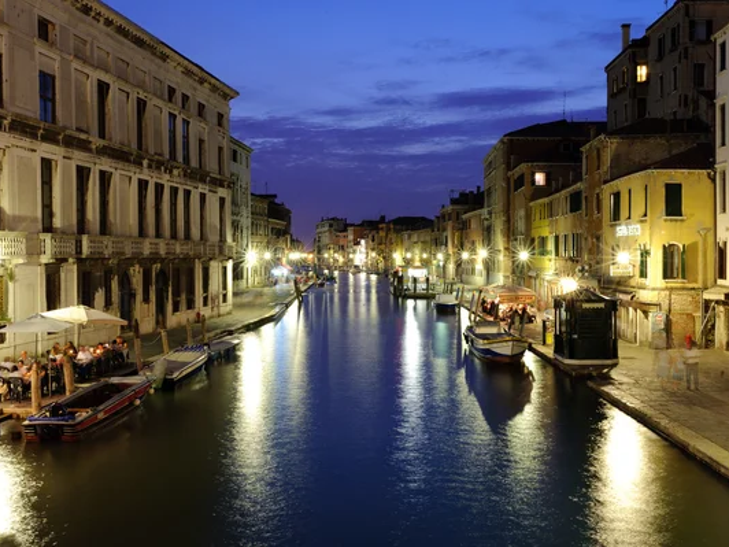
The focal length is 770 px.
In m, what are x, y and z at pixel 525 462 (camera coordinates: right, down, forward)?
(3.72, 4.37, 17.72)

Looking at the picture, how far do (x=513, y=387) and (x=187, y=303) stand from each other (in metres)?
23.8

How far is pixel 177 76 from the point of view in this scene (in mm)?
44291

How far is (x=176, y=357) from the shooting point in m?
29.2

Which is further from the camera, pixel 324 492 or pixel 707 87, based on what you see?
pixel 707 87

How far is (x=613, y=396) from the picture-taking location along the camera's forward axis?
23377mm

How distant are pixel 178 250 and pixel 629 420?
93.3 feet

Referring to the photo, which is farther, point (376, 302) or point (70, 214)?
point (376, 302)

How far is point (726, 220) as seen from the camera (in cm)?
3064

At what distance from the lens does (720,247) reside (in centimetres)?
3151

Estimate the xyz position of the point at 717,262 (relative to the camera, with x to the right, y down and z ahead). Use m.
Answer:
(14.69, -0.46, 31.76)

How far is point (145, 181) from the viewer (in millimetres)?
40651

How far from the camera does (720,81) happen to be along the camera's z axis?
3091cm

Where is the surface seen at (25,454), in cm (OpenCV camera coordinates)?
(-779, 416, 1790)

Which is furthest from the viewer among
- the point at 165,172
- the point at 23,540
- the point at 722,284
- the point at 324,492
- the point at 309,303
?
the point at 309,303

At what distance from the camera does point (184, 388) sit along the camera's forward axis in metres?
26.9

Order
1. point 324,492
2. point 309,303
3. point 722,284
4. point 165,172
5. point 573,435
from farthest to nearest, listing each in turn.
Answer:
1. point 309,303
2. point 165,172
3. point 722,284
4. point 573,435
5. point 324,492

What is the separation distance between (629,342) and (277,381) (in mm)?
17039

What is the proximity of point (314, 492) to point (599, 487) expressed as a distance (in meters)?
5.87

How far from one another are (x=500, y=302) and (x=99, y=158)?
23191 mm

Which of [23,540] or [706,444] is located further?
[706,444]

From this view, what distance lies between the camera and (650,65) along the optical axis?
55534mm

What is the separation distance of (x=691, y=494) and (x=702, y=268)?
1984cm
